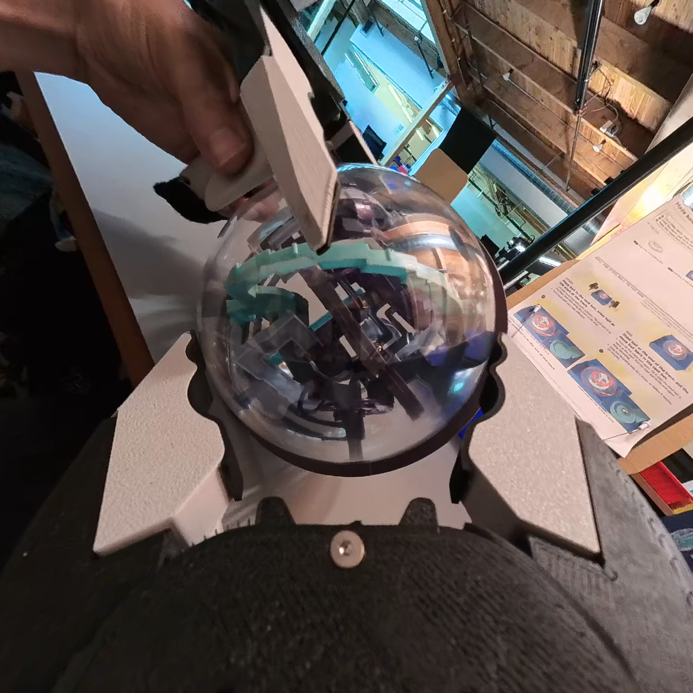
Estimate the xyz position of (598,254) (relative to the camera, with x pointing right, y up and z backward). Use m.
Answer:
(0.473, 0.173, -0.546)

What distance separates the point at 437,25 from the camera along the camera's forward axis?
498.2 centimetres

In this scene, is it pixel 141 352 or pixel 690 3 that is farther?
pixel 690 3

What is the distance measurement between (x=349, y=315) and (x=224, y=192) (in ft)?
0.246

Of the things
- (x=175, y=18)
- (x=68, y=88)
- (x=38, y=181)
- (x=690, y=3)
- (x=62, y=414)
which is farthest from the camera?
(x=690, y=3)

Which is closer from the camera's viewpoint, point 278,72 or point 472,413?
point 278,72

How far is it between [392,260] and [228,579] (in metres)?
0.097

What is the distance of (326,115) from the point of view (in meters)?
0.170

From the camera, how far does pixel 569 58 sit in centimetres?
403.2

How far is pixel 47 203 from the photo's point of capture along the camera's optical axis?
38.6 centimetres

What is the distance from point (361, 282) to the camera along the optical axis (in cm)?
10.6

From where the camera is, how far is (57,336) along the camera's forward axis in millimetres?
433

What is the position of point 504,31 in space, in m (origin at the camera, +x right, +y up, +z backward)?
(2.555, 5.107, -4.715)

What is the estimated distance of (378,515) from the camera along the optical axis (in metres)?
0.203

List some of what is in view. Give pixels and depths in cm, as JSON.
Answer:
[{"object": "printed instruction sheet", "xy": [617, 338], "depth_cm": 50.3}]

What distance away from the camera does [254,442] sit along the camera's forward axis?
0.174m

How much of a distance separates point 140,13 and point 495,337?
198mm

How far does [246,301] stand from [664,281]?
28.87 inches
